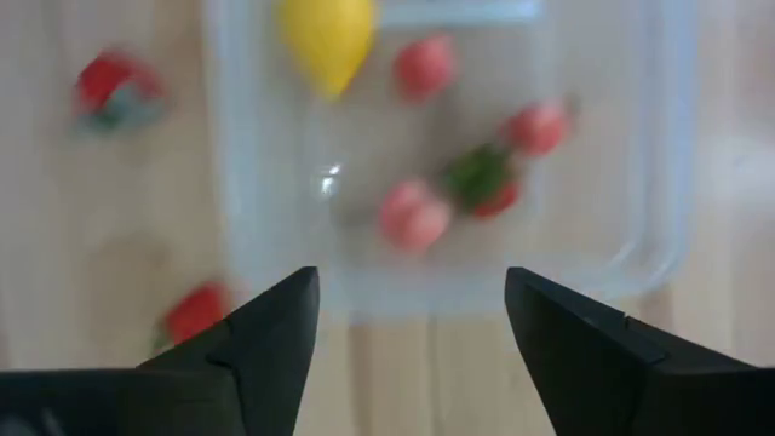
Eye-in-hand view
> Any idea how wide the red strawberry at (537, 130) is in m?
0.035 meters
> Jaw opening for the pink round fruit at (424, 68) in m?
0.032 meters
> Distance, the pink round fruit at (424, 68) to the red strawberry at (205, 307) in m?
0.162 meters
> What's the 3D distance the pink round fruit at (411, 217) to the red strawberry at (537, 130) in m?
0.084 meters
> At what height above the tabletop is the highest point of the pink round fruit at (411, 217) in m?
0.024 meters
